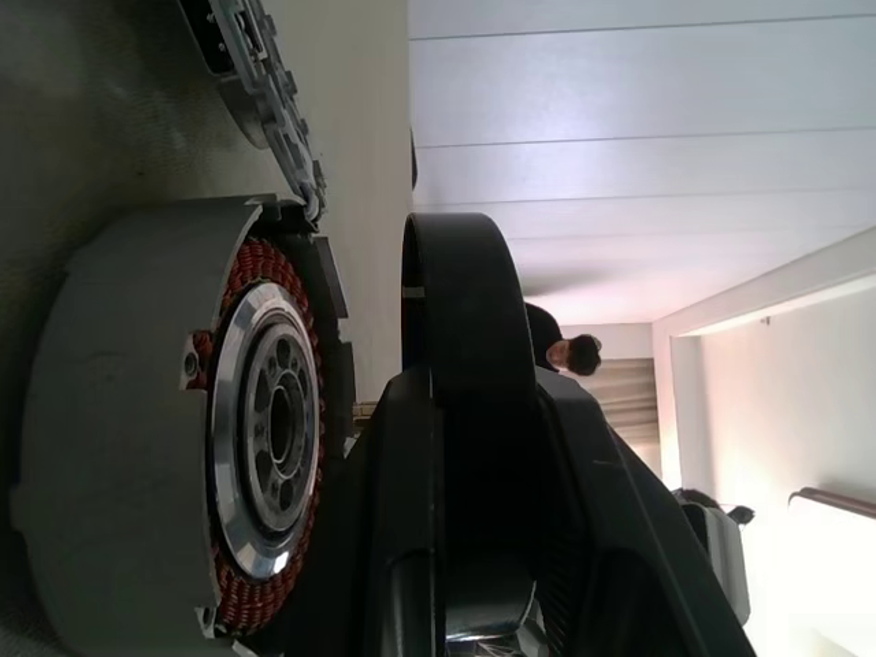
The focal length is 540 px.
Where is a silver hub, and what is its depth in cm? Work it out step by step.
Location: (253, 362)
Edges: (265, 284), (265, 578)
Span in the image = 578 − 284 = 294 px
Actual span ≈ 6.0 cm
Depth = focal length × actual span / span in the image = 540 × 6.0 / 294 = 11.0 cm
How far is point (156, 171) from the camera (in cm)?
10.5
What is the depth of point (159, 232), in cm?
9.0
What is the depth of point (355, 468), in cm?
7.0
